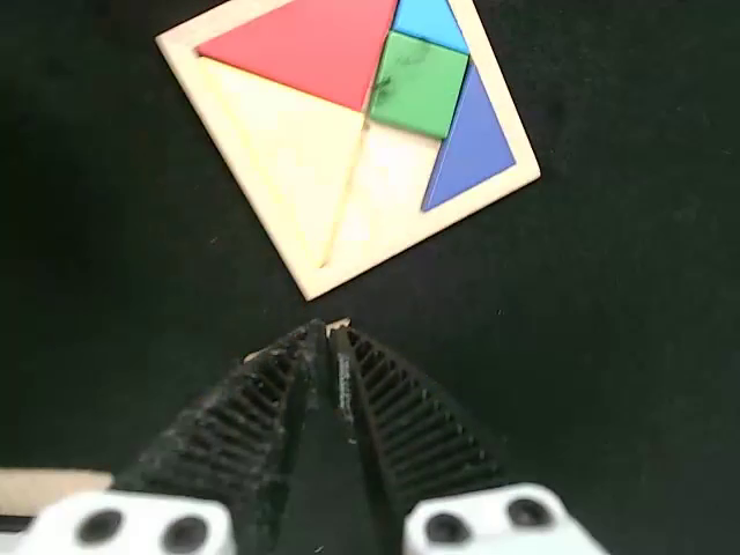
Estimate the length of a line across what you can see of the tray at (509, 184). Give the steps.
Physical size ≈ 12.8 cm
Opposite edges: (230, 170), (485, 33)
Apparent size = √((485 - 230)² + (170 - 33)²) = 289 px
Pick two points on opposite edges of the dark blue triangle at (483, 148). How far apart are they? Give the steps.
Physical size ≈ 3.3 cm
Opposite edges: (449, 137), (513, 159)
Apparent size = √((513 - 449)² + (159 - 137)²) = 68 px
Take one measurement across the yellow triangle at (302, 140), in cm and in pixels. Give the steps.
Physical size ≈ 4.9 cm
Opposite edges: (256, 164), (357, 113)
Apparent size = √((357 - 256)² + (164 - 113)²) = 113 px
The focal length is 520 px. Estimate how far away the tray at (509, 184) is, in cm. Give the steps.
Depth = focal length × physical size / apparent size = 520 × 12.8 / 289 = 23.0 cm
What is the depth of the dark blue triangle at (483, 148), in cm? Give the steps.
Depth = focal length × physical size / apparent size = 520 × 3.3 / 68 = 25.2 cm
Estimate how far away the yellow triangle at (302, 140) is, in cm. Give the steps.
Depth = focal length × physical size / apparent size = 520 × 4.9 / 113 = 22.5 cm
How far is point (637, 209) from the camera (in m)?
0.270
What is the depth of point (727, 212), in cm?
28.1
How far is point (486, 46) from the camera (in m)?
0.237
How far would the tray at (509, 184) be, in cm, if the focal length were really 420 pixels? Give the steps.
Depth = focal length × physical size / apparent size = 420 × 12.8 / 289 = 18.6 cm
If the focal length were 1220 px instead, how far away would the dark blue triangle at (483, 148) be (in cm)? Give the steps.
Depth = focal length × physical size / apparent size = 1220 × 3.3 / 68 = 59.2 cm
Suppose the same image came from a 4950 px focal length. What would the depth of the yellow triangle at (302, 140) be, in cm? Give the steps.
Depth = focal length × physical size / apparent size = 4950 × 4.9 / 113 = 214.6 cm
